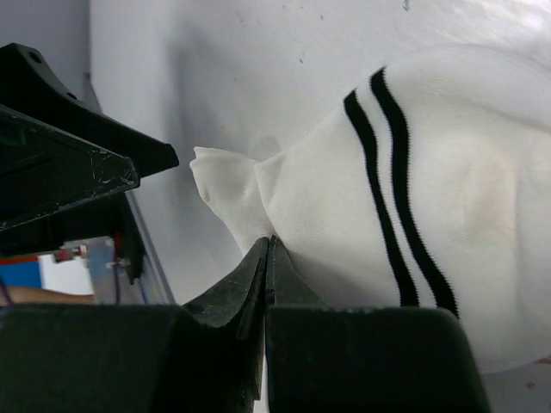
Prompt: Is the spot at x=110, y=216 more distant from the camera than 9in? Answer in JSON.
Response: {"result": true}

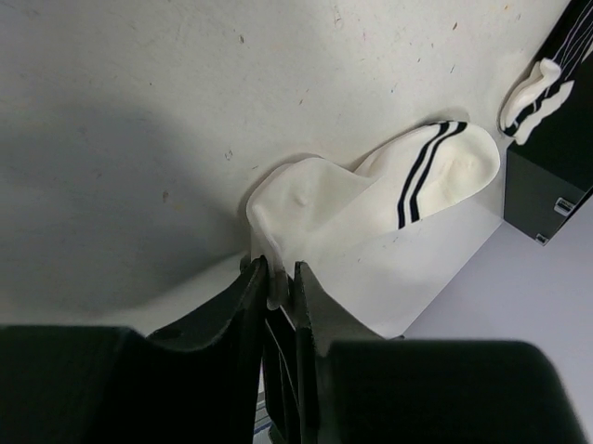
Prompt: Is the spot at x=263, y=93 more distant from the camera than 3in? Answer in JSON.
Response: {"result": true}

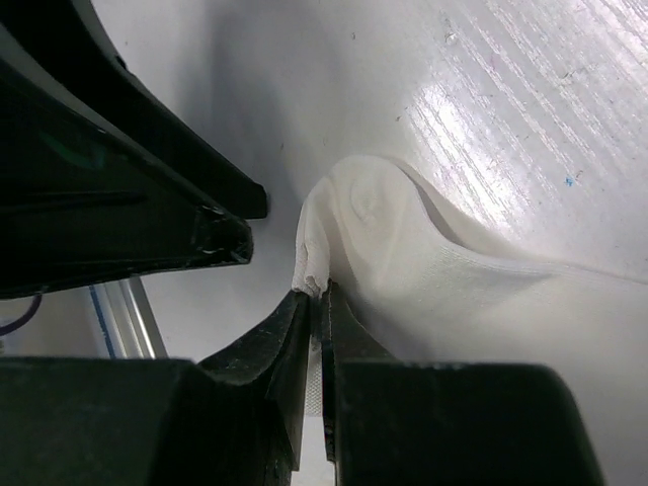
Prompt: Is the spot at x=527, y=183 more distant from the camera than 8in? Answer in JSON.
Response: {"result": false}

